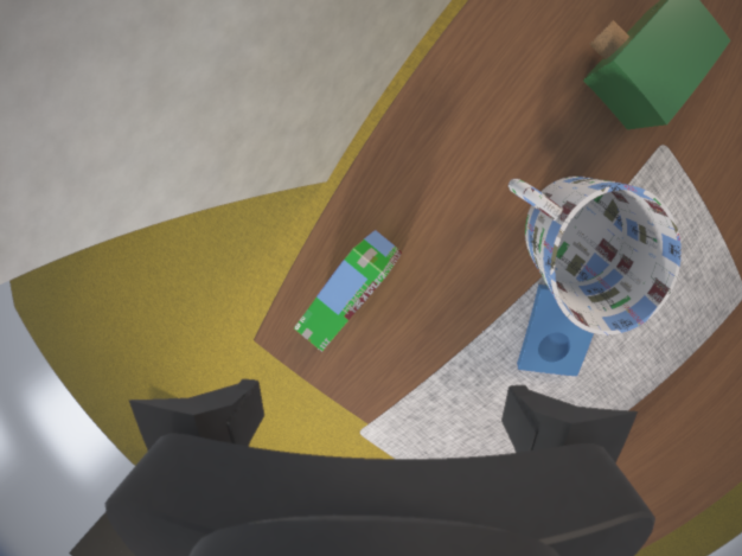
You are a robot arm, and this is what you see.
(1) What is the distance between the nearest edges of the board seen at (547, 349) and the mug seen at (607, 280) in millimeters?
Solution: about 5mm
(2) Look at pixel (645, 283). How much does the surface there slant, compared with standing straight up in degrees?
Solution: about 0 degrees
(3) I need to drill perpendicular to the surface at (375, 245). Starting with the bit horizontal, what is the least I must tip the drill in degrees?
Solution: about 0 degrees
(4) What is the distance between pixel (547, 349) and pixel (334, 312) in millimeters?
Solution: about 206mm
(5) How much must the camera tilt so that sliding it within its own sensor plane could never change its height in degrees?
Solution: about 26 degrees
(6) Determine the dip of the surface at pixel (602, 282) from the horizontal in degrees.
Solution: about 89 degrees
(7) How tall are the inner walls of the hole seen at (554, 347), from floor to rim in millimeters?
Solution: about 9mm
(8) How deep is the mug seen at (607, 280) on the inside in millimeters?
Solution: about 91mm
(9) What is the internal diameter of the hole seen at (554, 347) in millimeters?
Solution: about 33mm
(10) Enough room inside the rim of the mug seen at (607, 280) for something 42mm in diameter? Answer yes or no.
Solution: yes
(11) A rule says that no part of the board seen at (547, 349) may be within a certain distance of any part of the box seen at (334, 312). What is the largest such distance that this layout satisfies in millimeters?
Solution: about 128mm
